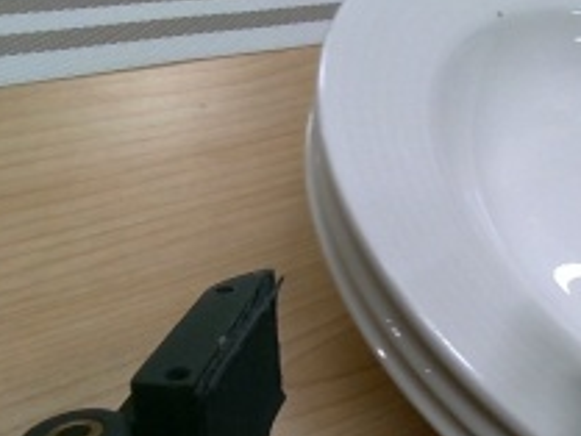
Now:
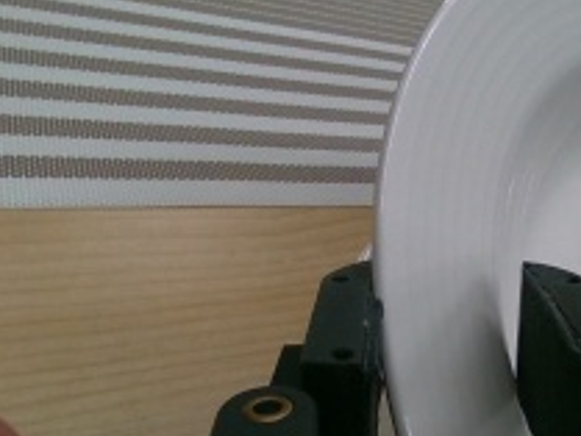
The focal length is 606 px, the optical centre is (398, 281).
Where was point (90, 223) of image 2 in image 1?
[46, 96]
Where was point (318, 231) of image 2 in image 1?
[291, 73]
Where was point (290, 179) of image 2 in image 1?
[253, 25]
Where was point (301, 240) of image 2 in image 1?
[274, 83]
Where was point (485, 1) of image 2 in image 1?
out of view
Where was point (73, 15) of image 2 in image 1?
out of view
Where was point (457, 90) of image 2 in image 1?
out of view
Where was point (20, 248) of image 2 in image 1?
out of view
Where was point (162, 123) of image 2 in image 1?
out of view
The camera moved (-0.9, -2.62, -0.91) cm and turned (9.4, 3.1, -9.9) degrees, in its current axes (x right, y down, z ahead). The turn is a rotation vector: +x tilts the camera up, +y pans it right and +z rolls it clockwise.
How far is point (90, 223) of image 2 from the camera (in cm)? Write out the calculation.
Same point in image 1: (46, 96)
Lens distortion: small
With the camera's turn undone = (46, 96) rotated by (-9.4, -3.1, 9.9) degrees = (46, 137)
Parallax in y = 137 - 223 = -86 px
Pixels from centre = 137 - 281 = -144 px
Depth = (focal length * move down - pixels from centre * move ahead) / parallax = (606 * (-2.62) - (-144) * (-0.91)) / (-86) = (-1587.72 - 131.04) / (-86) = -1718.76 / (-86) = 20.0 cm
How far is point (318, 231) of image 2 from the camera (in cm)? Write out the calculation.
Same point in image 1: (291, 73)
Lens distortion: small
With the camera's turn undone = (291, 73) rotated by (-9.4, -3.1, 9.9) degrees = (290, 160)
Parallax in y = 160 - 231 = -71 px
Pixels from centre = 160 - 281 = -121 px
Depth = (focal length * move down - pixels from centre * move ahead) / parallax = (606 * (-2.62) - (-121) * (-0.91)) / (-71) = (-1587.72 - 110.11) / (-71) = -1697.83 / (-71) = 23.9 cm
